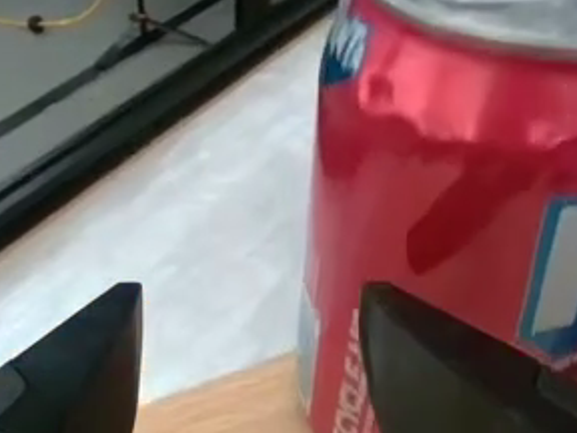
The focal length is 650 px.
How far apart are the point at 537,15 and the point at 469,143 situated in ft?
0.068

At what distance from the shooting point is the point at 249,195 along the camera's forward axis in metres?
0.321

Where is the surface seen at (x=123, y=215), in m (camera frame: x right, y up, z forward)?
(-0.080, 0.000, 0.306)

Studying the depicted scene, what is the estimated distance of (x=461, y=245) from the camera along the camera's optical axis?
10.7 centimetres

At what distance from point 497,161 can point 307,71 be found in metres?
0.328

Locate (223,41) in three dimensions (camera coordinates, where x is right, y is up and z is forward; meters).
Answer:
(-0.042, 0.112, 0.408)

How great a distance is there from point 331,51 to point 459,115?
28 millimetres

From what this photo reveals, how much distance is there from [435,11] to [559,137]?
0.082 ft

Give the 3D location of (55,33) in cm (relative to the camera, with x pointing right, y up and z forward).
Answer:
(-87.2, 68.6, 230.3)

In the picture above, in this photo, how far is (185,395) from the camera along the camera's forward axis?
0.599ft

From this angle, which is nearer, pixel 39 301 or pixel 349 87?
pixel 349 87

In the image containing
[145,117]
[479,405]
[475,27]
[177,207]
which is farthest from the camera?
[145,117]

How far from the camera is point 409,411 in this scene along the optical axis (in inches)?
3.55

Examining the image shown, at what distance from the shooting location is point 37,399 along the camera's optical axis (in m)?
0.063

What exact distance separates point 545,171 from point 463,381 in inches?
1.45

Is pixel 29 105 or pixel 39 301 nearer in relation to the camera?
pixel 39 301

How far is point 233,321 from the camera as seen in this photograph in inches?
10.29

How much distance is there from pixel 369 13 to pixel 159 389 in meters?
0.171

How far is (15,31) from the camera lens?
231.6cm

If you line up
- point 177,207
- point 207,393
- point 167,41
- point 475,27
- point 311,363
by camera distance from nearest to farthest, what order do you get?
point 475,27 → point 311,363 → point 207,393 → point 177,207 → point 167,41

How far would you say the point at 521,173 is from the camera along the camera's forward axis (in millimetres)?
98

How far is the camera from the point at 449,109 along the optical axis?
99 mm

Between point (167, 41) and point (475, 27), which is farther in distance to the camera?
point (167, 41)
